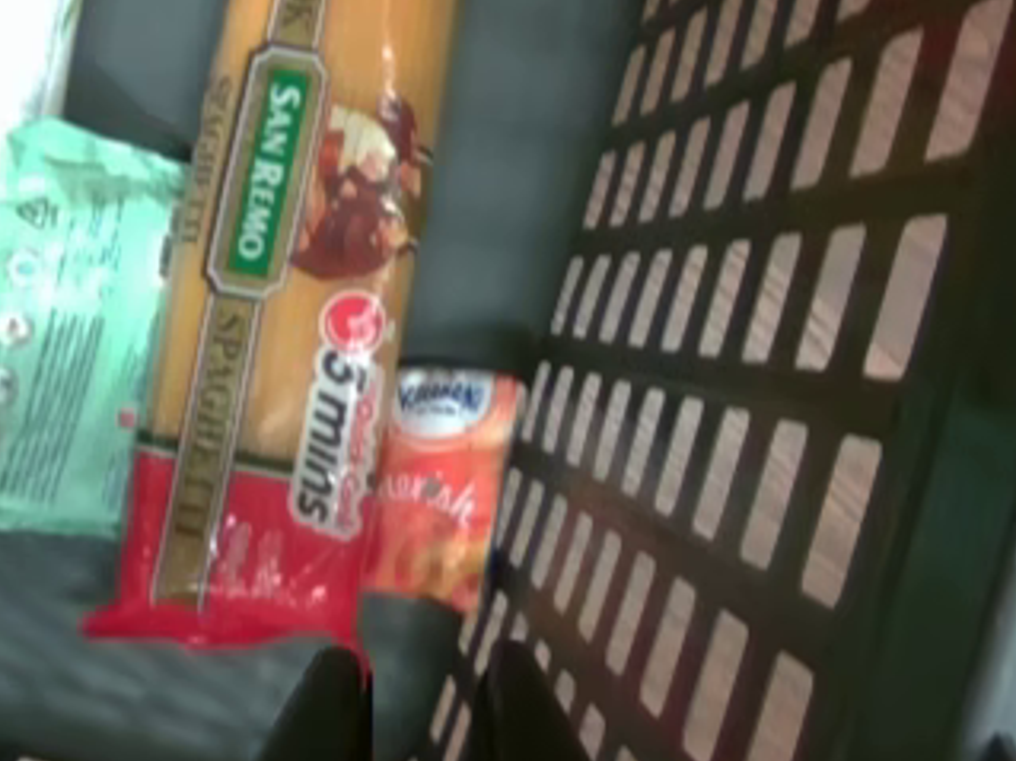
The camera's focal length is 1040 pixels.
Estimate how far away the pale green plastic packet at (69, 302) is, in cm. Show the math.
Real size ≈ 12.5 cm
Edge pixels: (14, 529), (108, 142)
Apparent size = √((108 − 14)² + (529 − 142)²) = 398 px
Depth = focal length × real size ÷ apparent size = 1040 × 12.5 ÷ 398 = 32.7 cm
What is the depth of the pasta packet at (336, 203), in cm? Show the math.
Real size ≈ 7.4 cm
Edge pixels: (191, 176), (423, 220)
Apparent size = √((423 − 191)² + (220 − 176)²) = 236 px
Depth = focal length × real size ÷ apparent size = 1040 × 7.4 ÷ 236 = 32.6 cm
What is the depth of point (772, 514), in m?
0.181
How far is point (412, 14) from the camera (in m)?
0.320
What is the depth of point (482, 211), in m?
0.362
